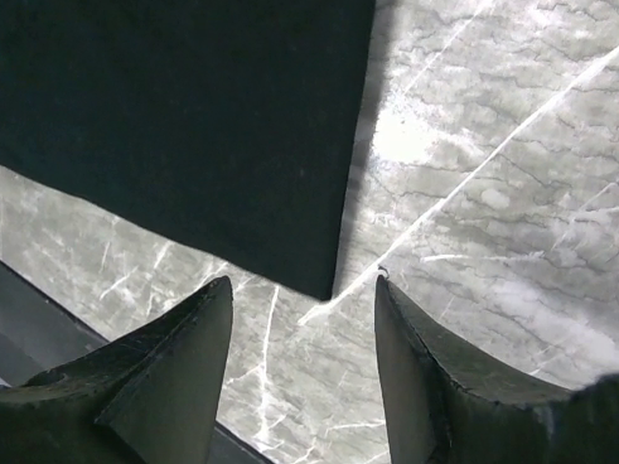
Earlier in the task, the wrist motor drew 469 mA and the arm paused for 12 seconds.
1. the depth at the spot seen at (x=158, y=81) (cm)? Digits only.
24.0
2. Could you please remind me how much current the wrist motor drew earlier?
The wrist motor drew 469 mA.
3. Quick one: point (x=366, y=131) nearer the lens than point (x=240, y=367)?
yes
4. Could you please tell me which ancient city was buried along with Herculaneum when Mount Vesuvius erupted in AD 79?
Pompeii was buried along with Herculaneum in that eruption.
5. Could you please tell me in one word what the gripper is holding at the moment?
Nothing
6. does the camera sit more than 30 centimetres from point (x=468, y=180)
no
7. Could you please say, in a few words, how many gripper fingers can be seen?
Two gripper fingers
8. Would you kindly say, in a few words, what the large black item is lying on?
A grey marble-patterned surface
